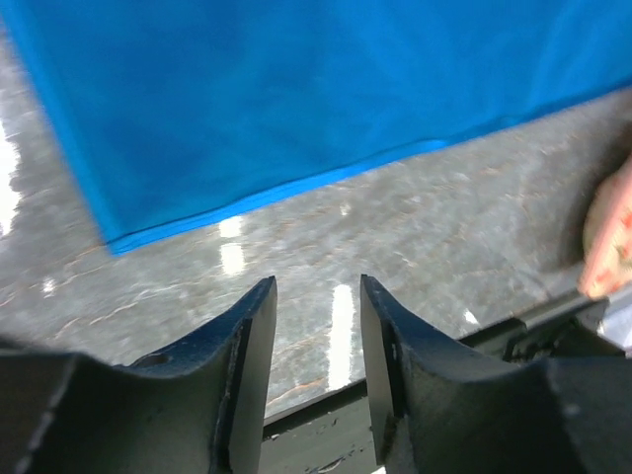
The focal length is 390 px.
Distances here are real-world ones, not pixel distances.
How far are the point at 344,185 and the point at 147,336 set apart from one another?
13.9 centimetres

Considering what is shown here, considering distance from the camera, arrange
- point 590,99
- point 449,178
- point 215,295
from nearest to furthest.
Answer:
point 215,295 → point 449,178 → point 590,99

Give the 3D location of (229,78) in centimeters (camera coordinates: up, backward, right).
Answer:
(7.3, -17.6, -4.2)

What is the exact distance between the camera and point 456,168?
274 millimetres

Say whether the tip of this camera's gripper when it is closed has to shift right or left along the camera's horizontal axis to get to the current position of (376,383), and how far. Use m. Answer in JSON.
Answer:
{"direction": "right", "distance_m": 0.017}

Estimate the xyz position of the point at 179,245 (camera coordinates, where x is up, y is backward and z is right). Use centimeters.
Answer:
(-0.3, -19.6, -7.2)

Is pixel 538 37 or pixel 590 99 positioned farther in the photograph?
pixel 590 99

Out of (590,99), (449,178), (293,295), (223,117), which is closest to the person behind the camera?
(223,117)

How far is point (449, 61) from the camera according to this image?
233 mm

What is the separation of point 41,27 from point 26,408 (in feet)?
0.520

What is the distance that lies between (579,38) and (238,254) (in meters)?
0.290

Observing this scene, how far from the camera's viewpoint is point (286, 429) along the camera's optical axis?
0.979 feet

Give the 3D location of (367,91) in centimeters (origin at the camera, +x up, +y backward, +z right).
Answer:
(8.1, -21.3, 2.6)

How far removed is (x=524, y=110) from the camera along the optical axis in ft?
0.932

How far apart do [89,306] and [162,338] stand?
0.140 feet

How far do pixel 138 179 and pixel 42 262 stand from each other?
0.055 m

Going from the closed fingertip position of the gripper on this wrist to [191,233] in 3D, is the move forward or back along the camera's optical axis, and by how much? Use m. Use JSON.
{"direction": "forward", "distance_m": 0.047}

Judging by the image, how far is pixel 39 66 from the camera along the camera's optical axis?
0.141 meters

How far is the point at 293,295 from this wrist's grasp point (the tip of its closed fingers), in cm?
10.1

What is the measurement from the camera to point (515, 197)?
324 mm

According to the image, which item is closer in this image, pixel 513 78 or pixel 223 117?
pixel 223 117

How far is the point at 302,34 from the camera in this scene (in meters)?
0.184

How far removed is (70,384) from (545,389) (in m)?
0.042

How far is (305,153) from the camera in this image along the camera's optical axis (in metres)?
0.210

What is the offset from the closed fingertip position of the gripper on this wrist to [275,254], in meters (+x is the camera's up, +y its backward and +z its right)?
(0.010, -0.078, -0.026)

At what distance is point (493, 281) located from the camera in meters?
0.361
